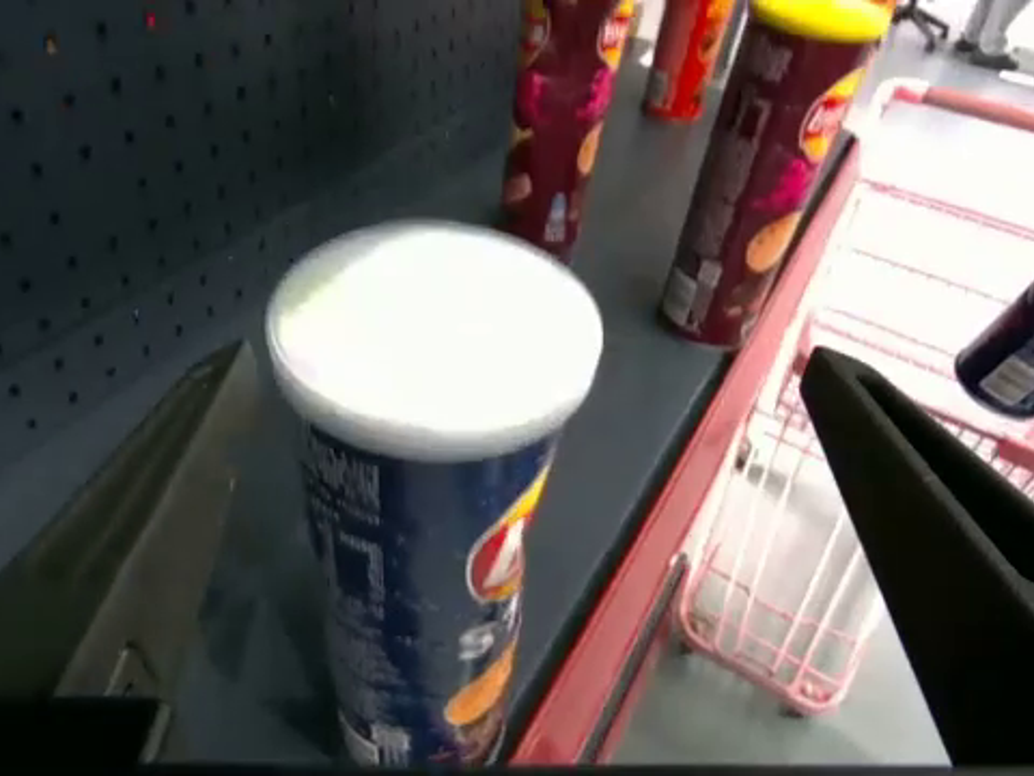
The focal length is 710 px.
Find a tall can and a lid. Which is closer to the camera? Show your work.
Tall can: pixel (811, 39), depth: about 36.0 cm
Lid: pixel (436, 324), depth: about 14.8 cm
Comparison: 14.8 < 36.0
Closer: lid
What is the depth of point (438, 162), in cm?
63.9
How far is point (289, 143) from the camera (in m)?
0.47
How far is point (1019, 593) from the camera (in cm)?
7.7
